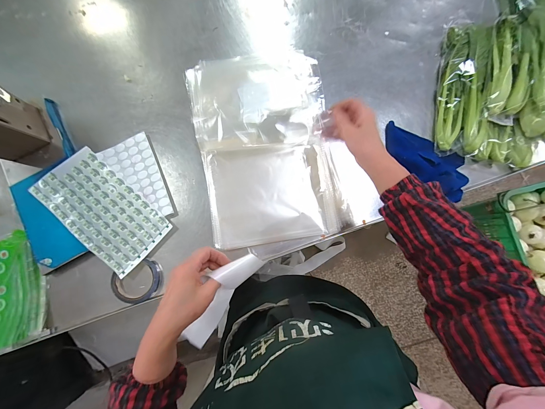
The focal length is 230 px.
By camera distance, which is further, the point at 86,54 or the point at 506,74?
the point at 86,54

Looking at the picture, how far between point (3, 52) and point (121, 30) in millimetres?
287

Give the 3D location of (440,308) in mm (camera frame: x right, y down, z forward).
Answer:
(219, 135, 304)

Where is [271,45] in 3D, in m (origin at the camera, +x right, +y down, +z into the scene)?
(-0.002, -0.395, 0.584)

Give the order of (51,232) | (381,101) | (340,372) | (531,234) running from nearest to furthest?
(340,372), (51,232), (381,101), (531,234)

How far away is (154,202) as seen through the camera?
503 millimetres

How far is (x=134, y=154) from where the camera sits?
52.8cm

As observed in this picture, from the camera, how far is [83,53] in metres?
0.588

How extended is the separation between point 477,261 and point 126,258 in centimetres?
57.6

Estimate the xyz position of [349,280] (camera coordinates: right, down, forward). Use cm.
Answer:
(38.7, 38.3, 118.4)

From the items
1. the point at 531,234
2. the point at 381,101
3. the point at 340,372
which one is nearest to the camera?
the point at 340,372

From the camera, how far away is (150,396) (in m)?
0.273

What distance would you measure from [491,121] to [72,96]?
95.2 centimetres

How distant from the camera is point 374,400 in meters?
0.199

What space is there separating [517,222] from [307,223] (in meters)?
1.015

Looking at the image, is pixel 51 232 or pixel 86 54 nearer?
pixel 51 232

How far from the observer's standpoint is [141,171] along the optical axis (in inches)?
20.57

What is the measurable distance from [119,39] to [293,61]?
0.443 meters

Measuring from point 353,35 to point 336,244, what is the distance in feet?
2.894

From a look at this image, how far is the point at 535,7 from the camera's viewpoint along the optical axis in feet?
1.621

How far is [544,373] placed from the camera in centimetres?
18.5

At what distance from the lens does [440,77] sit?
55.6 centimetres

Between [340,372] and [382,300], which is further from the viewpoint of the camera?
[382,300]
